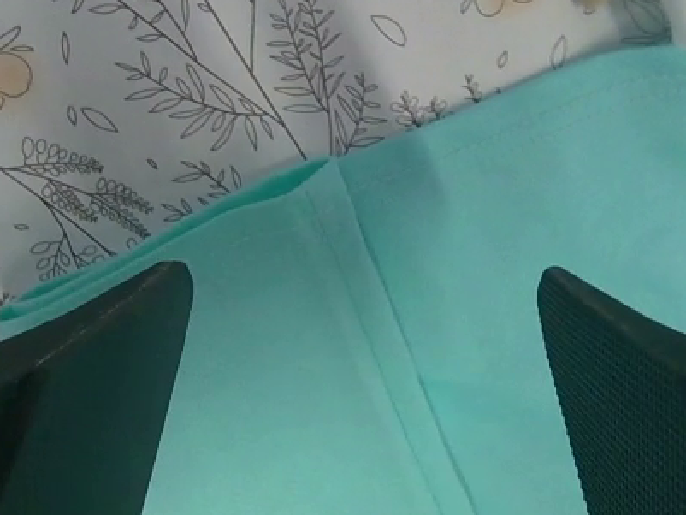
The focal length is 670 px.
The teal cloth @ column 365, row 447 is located 8.2 centimeters from the end effector's fingertips.
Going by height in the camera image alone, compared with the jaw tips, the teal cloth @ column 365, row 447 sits lower.
